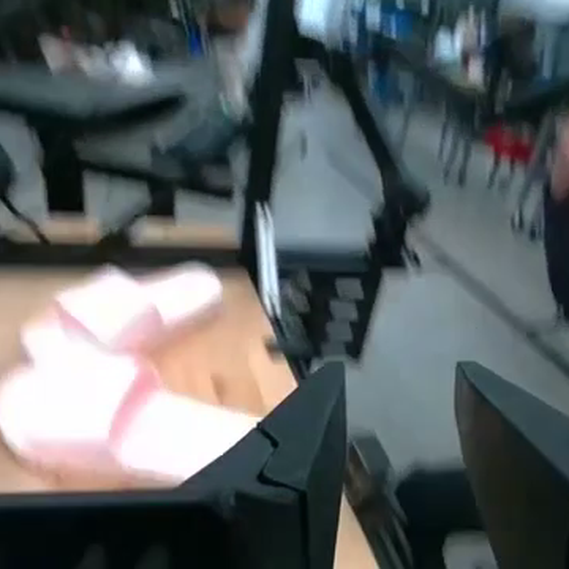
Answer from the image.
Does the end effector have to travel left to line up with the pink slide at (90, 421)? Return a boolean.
true

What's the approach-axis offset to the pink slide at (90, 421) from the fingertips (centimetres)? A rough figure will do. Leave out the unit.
25

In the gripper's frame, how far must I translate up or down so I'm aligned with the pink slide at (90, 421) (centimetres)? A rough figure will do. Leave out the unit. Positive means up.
-18

